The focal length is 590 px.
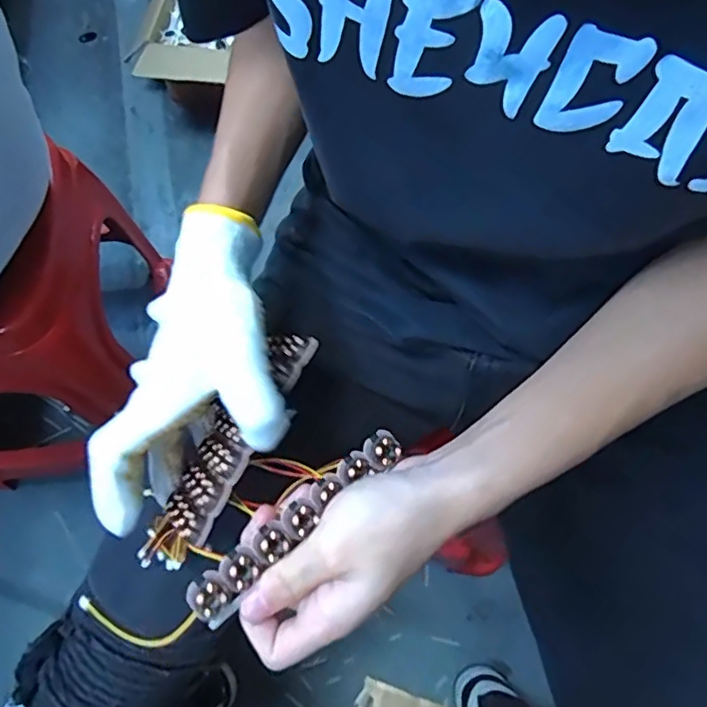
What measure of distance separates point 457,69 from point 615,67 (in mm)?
65

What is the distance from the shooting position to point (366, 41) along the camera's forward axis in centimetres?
25.9

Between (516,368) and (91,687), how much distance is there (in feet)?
1.149

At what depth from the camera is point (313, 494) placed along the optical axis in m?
0.321

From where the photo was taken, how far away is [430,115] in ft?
0.935

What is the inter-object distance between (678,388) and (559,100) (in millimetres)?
155

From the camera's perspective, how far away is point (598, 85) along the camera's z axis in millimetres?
249

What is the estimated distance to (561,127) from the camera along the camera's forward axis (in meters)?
0.272

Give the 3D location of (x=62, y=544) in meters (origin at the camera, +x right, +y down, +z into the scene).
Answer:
(-0.446, 0.287, 0.901)

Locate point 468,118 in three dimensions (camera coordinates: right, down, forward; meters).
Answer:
(0.056, -0.115, 0.282)

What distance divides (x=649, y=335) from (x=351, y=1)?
221 mm

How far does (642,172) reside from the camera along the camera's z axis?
0.266 metres

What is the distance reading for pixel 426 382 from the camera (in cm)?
41.5

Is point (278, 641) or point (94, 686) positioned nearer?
point (278, 641)

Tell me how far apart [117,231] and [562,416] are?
815 millimetres

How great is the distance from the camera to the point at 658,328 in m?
0.317

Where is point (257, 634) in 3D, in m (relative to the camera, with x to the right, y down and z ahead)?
(-0.049, 0.137, 0.308)

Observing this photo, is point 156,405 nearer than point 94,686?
Yes

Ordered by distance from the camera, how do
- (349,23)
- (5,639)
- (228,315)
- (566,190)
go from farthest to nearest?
1. (5,639)
2. (228,315)
3. (566,190)
4. (349,23)

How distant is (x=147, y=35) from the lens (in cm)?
104.8

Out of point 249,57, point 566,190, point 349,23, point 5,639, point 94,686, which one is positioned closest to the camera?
point 349,23

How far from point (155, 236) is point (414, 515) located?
0.937m

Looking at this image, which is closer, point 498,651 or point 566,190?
point 566,190
